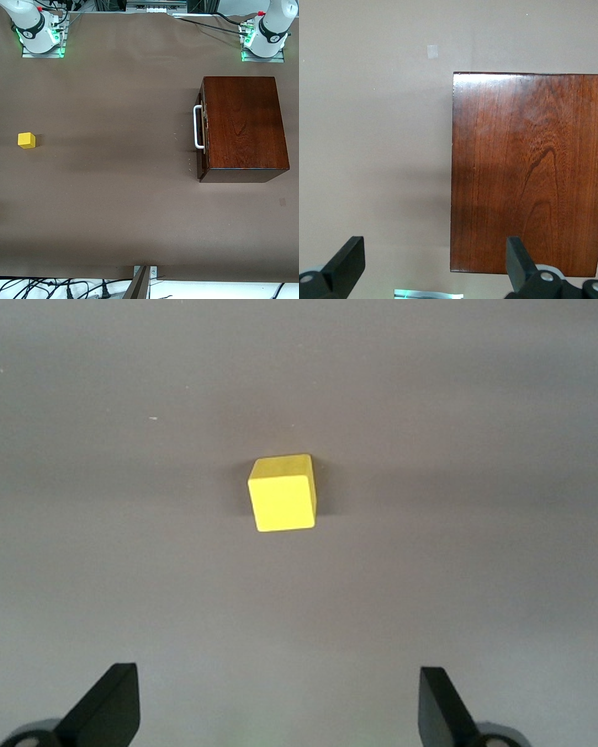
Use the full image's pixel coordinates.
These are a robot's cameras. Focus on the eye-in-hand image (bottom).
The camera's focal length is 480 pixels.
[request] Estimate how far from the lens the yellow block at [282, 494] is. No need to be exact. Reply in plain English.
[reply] The depth of the yellow block at [282, 494] is 39 cm.
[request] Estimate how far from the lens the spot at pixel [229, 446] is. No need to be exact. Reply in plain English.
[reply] The depth of the spot at pixel [229, 446] is 42 cm.
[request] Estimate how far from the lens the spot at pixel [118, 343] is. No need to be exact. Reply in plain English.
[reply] The depth of the spot at pixel [118, 343] is 39 cm.
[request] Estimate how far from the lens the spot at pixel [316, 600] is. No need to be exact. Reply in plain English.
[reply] The depth of the spot at pixel [316, 600] is 50 cm.
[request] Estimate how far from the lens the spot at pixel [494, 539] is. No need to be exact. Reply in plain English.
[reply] The depth of the spot at pixel [494, 539] is 45 cm.
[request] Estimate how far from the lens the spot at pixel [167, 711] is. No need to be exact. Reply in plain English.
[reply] The depth of the spot at pixel [167, 711] is 60 cm.
